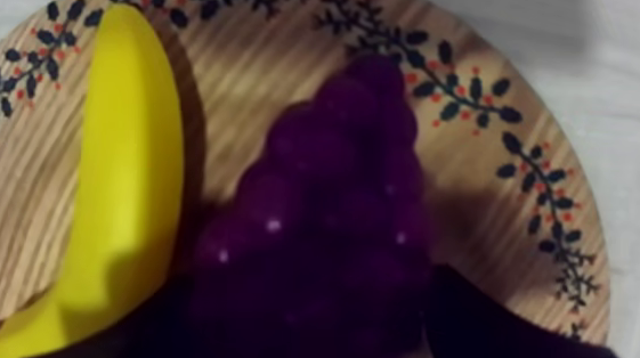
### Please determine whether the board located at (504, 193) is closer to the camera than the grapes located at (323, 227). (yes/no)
no

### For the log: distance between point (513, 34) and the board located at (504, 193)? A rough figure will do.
56 millimetres

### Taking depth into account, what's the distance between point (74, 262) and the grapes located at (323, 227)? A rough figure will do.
72 millimetres

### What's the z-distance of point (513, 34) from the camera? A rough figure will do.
139 millimetres

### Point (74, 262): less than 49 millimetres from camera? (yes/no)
no

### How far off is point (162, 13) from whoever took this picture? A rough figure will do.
130 millimetres

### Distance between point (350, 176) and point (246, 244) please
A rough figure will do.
29 millimetres

